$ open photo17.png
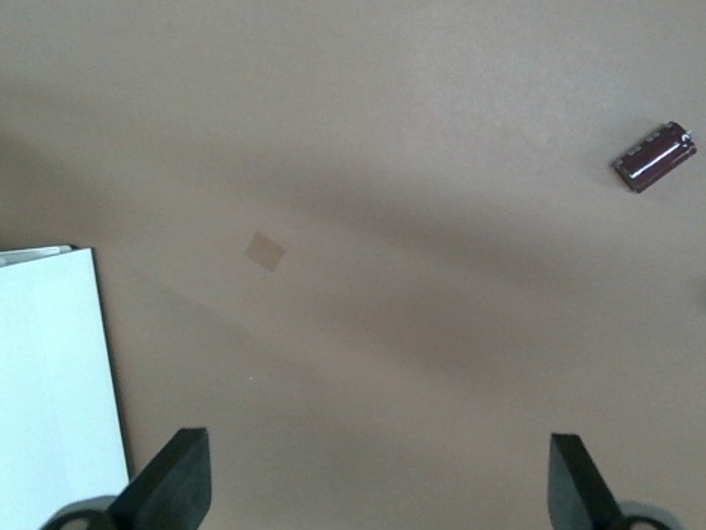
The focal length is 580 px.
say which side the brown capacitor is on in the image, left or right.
right
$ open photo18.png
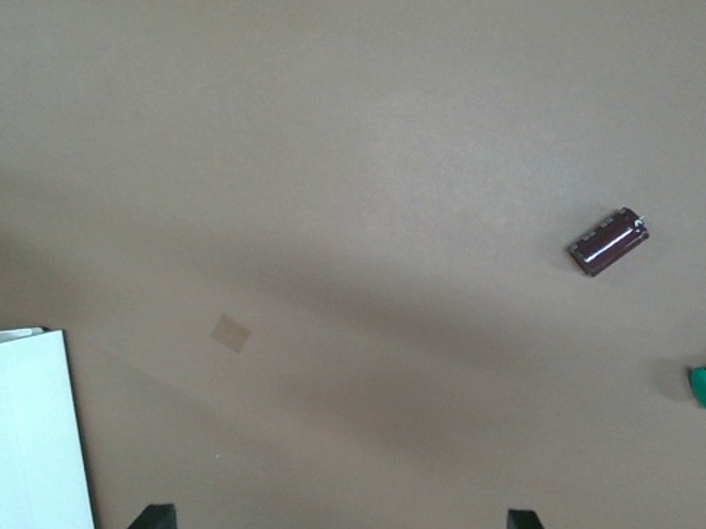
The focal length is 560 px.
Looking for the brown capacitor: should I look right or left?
right
